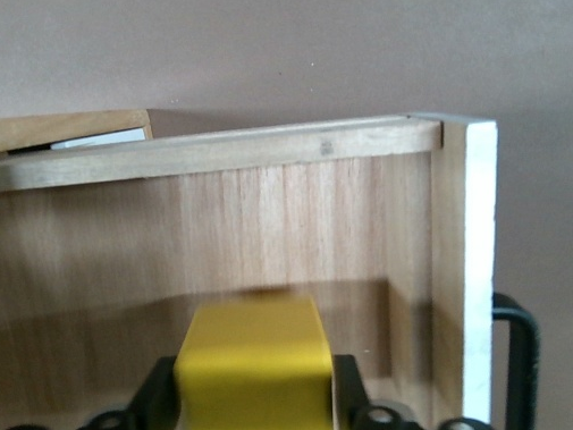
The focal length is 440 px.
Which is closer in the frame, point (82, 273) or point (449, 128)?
point (449, 128)

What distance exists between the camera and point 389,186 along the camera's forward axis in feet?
0.592

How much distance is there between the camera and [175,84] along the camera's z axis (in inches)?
11.74

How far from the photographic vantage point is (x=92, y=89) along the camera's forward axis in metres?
0.302

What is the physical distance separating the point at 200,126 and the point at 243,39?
6.5 centimetres

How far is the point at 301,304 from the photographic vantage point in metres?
0.174

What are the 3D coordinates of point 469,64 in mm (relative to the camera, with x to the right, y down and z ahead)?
(119, -99, 285)

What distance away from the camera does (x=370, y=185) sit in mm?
190

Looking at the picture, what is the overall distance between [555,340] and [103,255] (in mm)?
327

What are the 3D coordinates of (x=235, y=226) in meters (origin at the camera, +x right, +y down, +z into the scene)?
(-0.023, 0.005, 0.196)

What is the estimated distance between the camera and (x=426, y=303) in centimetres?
16.7

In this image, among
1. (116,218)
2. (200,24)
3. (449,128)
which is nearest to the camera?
(449,128)

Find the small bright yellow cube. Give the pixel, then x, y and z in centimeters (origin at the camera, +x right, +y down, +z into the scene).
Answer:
(252, 386), at (-1.0, 5.3, 13.5)

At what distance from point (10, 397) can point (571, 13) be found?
0.387m

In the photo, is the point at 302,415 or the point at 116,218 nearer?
the point at 302,415

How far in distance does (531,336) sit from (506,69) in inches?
7.41

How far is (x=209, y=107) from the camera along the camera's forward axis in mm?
301

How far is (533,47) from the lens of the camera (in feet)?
0.921
